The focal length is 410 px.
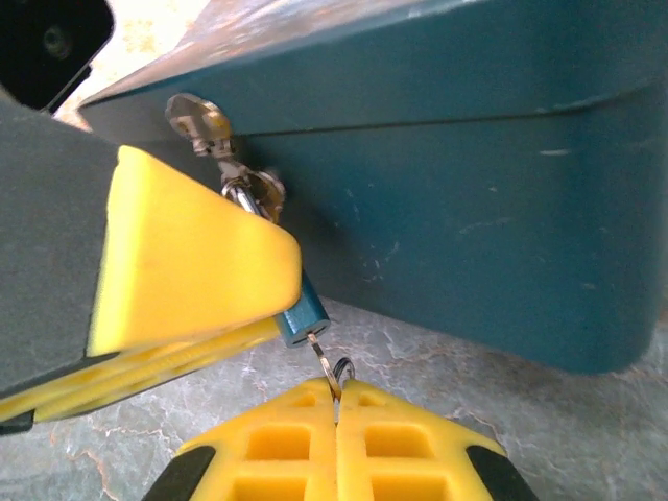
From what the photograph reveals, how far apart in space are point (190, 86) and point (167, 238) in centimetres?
3.8

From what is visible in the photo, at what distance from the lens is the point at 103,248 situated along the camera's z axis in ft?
0.22

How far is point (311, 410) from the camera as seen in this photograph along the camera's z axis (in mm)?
76

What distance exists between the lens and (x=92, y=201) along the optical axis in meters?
0.07

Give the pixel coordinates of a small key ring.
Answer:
(339,368)

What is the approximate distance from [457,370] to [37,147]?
0.13 meters

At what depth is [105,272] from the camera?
65 mm

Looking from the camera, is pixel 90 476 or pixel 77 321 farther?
pixel 90 476

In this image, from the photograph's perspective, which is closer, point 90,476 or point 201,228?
point 201,228

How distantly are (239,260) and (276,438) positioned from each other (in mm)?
33

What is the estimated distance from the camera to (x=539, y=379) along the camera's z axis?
4.83 inches

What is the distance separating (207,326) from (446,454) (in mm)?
44

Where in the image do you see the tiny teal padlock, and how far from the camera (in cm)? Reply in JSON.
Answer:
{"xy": [303, 318], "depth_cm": 8.4}

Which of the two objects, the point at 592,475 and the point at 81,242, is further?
the point at 592,475

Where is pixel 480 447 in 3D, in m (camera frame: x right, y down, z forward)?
(0.022, 0.031, 0.064)

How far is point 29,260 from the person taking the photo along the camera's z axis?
0.06 m

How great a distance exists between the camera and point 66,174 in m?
0.07

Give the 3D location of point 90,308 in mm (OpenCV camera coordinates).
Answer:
(-39, 10, 63)

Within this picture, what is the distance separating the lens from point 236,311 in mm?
75
